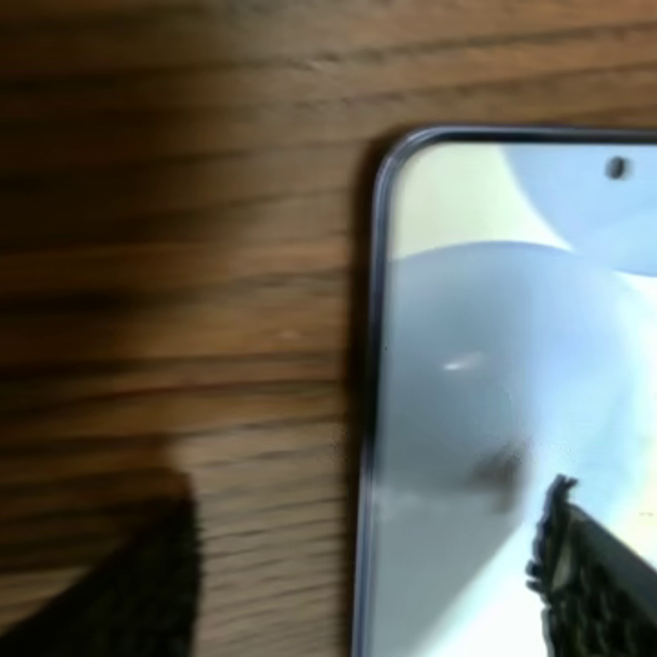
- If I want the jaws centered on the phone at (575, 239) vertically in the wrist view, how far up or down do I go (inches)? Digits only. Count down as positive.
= -1.7
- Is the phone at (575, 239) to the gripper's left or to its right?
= right
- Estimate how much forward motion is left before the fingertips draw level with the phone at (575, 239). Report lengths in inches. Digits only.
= 0.9
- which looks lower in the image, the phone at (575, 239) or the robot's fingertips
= the robot's fingertips
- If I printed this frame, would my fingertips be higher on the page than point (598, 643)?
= yes
